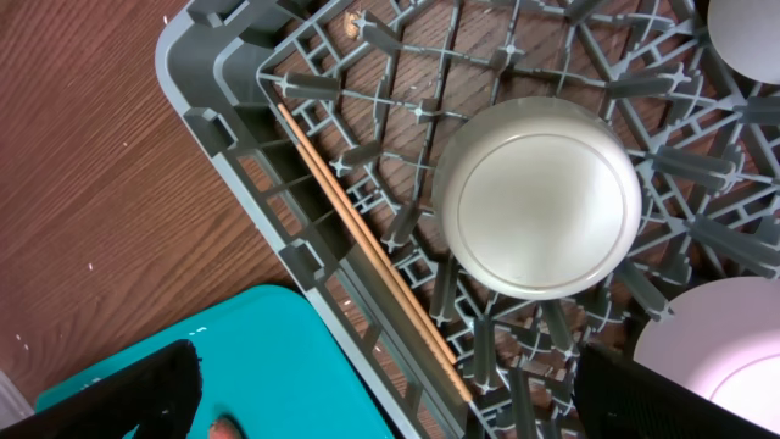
**Question:** Does the chopstick near 336,195 appear on the right-hand side relative to the gripper?
**Answer:** no

**Question:** Which is nearer the fingertip pads, the white shallow dish near 711,348 or the white bowl near 538,196?
**Answer:** white bowl

**Question:** After going 10 cm forward, am I still short of the chopstick near 336,195?
**Answer:** yes

